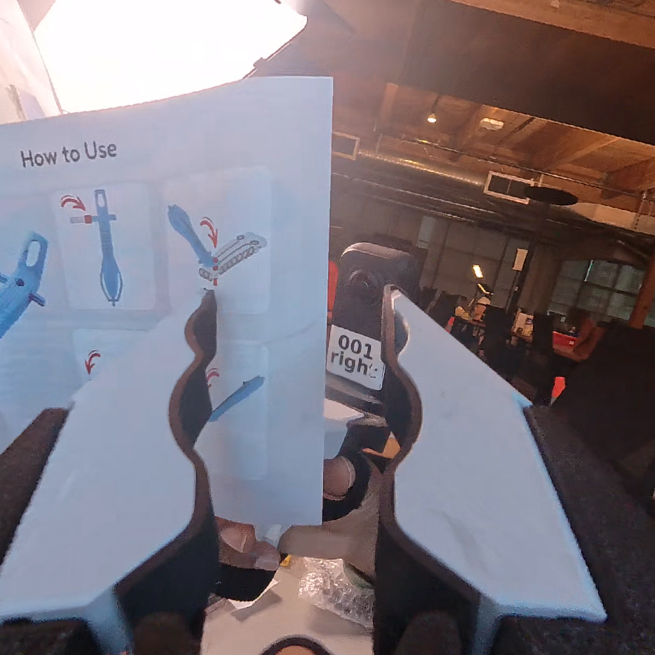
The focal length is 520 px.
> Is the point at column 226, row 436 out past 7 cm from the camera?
Yes
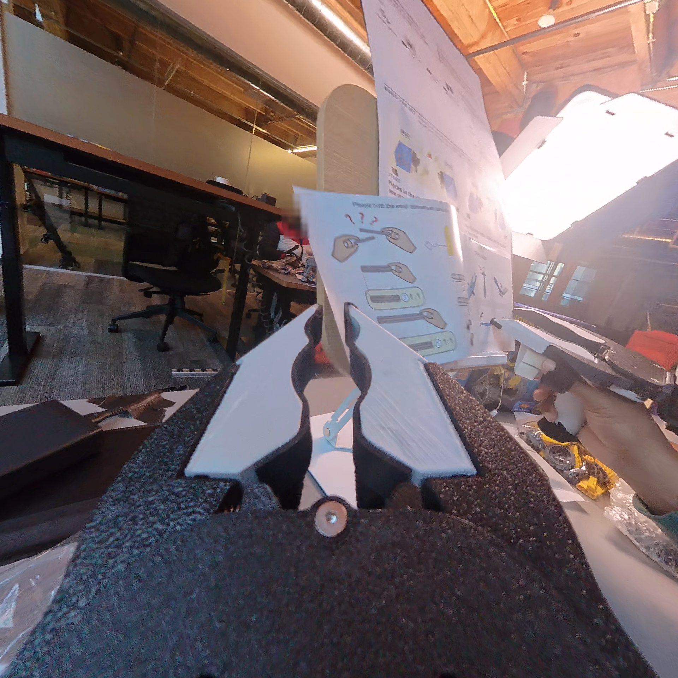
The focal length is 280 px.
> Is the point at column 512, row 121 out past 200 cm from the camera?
Yes
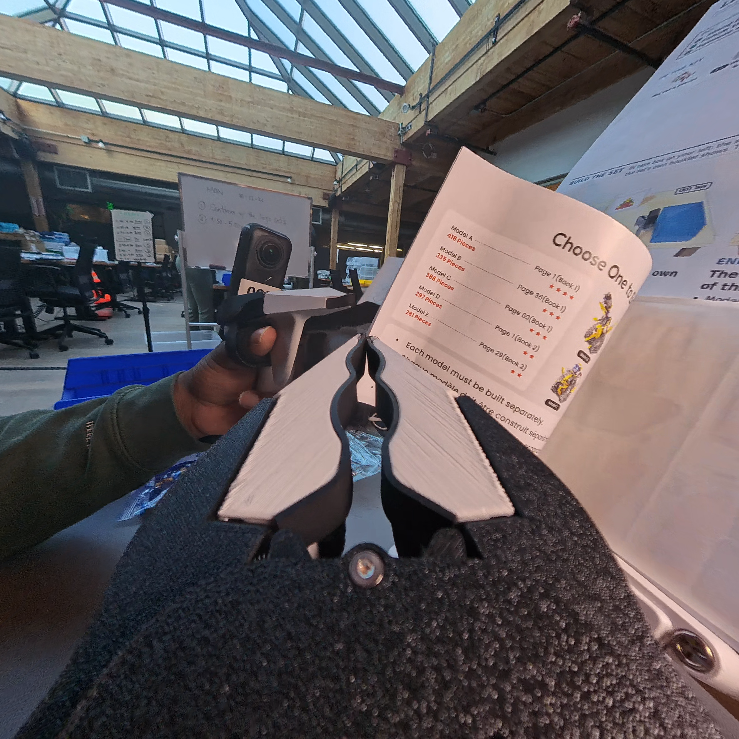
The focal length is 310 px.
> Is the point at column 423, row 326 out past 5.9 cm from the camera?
Yes
